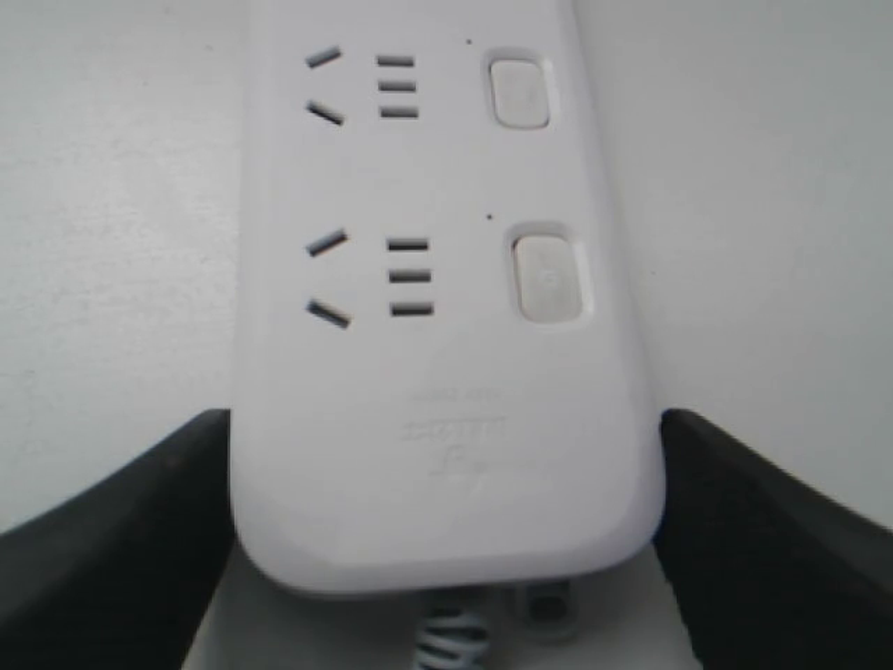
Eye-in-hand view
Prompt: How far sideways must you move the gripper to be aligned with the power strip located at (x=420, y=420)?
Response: 0.6 cm to the left

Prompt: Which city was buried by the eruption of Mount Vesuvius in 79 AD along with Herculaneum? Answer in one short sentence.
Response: The city of Pompeii was buried by the eruption.

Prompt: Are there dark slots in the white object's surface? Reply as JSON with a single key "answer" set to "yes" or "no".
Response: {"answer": "yes"}

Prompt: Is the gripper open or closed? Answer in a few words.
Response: Open, around a white object.

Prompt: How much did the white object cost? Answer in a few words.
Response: Can't tell from the photo.

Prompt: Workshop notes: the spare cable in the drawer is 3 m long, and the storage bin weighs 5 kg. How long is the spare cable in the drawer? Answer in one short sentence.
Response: The spare cable is 3 m long.

